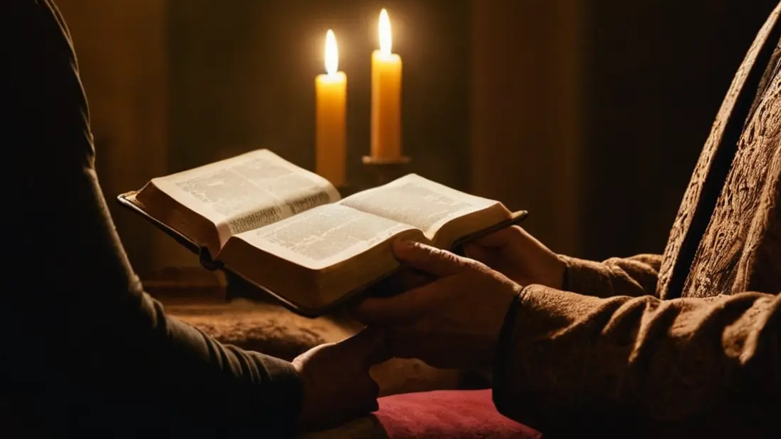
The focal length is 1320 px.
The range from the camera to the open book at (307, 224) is 0.94 metres.
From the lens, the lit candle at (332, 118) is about 1.23 metres away.
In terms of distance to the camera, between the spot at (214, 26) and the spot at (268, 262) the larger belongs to the spot at (214, 26).
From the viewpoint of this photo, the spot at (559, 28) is 1.57 metres away.
